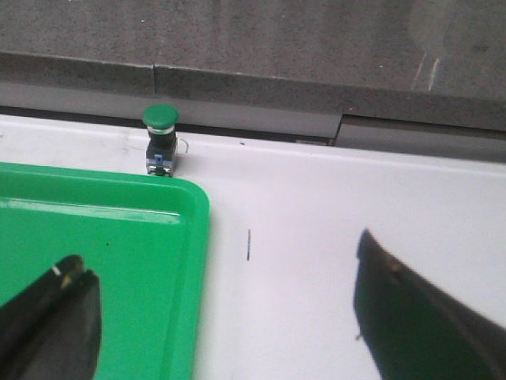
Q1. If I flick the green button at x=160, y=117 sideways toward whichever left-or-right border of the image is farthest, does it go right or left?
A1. Right.

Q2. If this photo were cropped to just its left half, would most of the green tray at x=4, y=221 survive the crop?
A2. Yes.

